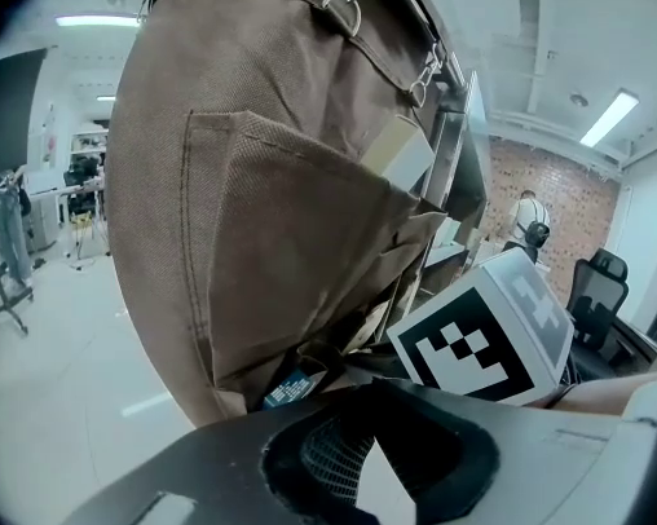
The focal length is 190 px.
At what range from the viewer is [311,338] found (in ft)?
0.682

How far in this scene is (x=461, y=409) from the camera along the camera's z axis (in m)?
0.052

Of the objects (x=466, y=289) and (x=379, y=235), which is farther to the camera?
(x=379, y=235)

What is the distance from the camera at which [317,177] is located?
0.234 feet

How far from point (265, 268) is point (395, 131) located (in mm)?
83

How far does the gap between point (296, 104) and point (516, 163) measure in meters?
3.574

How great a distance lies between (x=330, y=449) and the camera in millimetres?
62

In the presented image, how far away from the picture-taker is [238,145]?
5.8 centimetres

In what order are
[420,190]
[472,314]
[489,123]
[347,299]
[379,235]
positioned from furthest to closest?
[489,123] → [420,190] → [347,299] → [379,235] → [472,314]

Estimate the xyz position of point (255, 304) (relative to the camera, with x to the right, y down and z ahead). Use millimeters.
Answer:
(-40, 22, 103)

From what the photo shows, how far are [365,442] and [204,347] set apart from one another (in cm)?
11.4

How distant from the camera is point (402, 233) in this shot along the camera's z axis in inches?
6.19

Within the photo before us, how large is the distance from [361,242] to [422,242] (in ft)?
0.408

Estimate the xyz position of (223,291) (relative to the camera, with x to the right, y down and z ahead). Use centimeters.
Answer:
(-4.9, 1.3, 8.7)

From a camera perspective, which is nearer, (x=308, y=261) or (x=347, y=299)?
(x=308, y=261)

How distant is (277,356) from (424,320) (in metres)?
0.141

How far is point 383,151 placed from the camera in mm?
77

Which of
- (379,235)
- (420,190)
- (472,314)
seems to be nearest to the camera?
(472,314)

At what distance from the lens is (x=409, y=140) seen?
2.76 inches

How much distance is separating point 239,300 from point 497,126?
12.460ft

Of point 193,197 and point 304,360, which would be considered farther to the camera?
point 304,360

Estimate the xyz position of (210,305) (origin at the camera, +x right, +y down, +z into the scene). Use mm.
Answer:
(-57, 20, 88)

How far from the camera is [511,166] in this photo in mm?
1977
